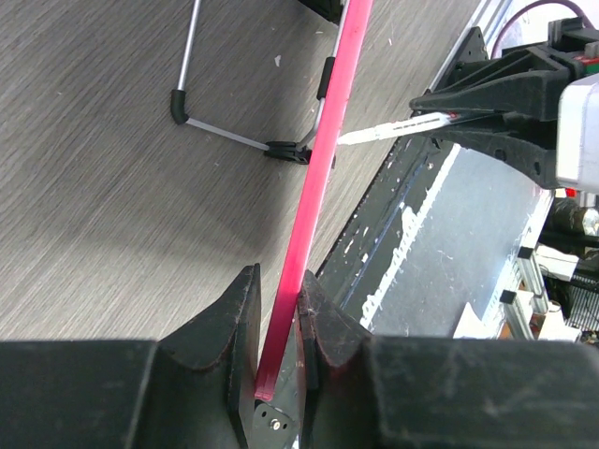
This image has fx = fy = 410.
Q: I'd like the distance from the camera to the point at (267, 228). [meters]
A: It's about 0.391 meters away.
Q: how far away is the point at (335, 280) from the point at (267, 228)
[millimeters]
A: About 127 millimeters, straight-line.
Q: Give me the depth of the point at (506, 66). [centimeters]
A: 26.1 centimeters or so.
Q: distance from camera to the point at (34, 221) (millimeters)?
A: I'd say 252 millimeters.
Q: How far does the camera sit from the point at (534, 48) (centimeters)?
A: Close to 25.7 centimeters.
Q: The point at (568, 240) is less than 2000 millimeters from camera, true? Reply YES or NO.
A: NO
